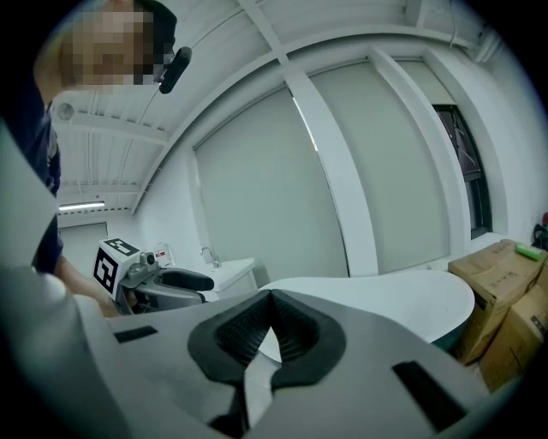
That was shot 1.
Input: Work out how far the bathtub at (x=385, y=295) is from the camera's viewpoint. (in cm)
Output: Approximately 64.7 centimetres.
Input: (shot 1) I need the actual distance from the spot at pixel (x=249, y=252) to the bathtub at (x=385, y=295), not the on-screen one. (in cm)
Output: Approximately 123.2 centimetres.
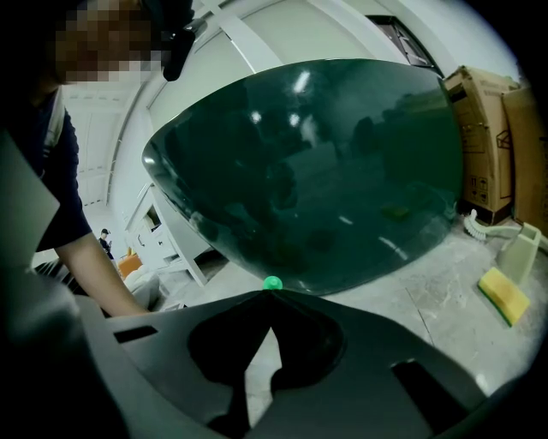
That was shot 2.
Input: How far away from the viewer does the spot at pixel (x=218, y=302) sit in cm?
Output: Approximately 8.0 centimetres.
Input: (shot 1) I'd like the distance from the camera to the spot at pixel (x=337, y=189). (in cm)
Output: Approximately 83.1 centimetres.
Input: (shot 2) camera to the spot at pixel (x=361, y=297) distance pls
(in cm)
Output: Approximately 29.4 centimetres.
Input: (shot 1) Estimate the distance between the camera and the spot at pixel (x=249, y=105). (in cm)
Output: Approximately 115.6 centimetres.
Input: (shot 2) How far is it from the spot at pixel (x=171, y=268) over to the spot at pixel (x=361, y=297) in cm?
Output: Approximately 112.9 centimetres.
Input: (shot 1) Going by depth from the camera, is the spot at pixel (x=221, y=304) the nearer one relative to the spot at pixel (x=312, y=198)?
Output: Yes.
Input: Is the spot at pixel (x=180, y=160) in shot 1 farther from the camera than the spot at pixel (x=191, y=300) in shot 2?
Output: Yes.
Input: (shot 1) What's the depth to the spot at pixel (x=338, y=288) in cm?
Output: Approximately 79.7 centimetres.
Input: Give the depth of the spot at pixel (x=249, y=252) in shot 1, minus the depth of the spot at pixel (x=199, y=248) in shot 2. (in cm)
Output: 49.8 centimetres.
